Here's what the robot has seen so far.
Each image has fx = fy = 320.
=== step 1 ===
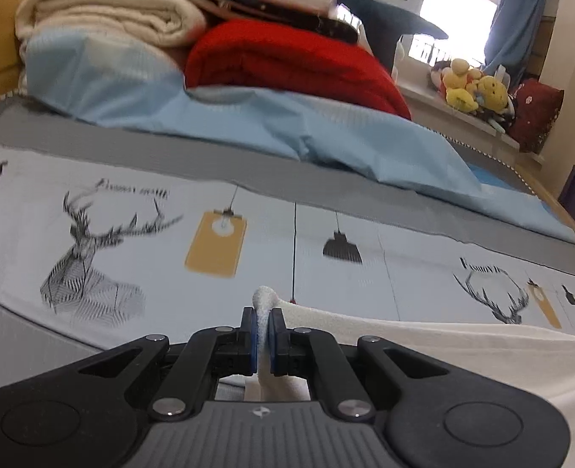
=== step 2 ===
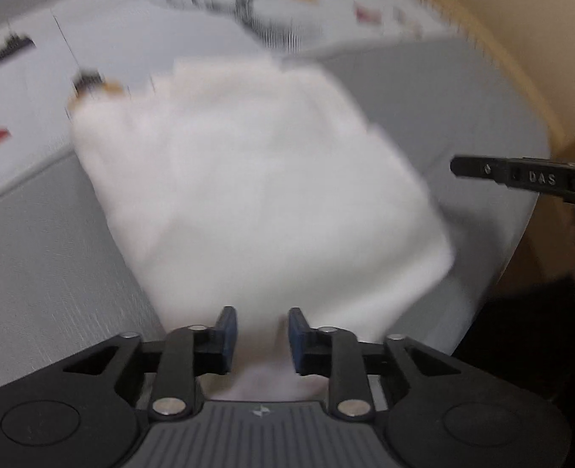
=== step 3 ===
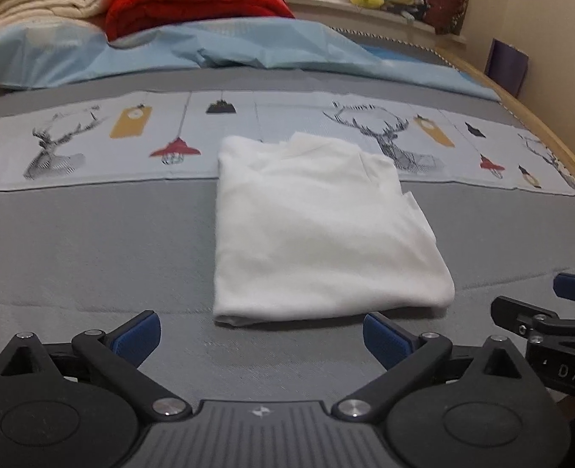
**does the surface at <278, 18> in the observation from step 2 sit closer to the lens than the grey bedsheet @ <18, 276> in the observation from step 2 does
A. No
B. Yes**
A

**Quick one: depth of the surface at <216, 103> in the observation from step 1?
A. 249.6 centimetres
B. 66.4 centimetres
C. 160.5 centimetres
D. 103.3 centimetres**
B

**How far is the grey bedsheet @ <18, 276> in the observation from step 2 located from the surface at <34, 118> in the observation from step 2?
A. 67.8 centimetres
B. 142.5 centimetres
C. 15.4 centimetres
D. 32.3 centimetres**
C

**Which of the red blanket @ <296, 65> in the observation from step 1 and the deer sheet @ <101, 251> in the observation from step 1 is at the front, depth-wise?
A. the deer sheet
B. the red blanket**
A

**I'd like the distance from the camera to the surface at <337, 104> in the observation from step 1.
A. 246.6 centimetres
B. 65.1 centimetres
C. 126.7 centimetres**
B

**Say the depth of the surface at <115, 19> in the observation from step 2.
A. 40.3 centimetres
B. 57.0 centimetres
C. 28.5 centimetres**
C

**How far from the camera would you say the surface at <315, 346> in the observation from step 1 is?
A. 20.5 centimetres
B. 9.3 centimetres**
B

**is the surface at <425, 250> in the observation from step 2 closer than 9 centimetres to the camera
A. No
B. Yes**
A

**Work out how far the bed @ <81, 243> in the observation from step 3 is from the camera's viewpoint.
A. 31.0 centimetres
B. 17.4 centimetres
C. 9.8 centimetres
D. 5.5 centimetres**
A

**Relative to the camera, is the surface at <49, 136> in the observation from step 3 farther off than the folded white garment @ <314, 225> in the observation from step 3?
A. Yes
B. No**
A

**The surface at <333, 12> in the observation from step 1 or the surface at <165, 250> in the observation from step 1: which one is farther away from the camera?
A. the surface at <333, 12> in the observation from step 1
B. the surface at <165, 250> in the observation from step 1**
A

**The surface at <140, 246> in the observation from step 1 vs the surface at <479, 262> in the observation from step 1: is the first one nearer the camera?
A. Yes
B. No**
A

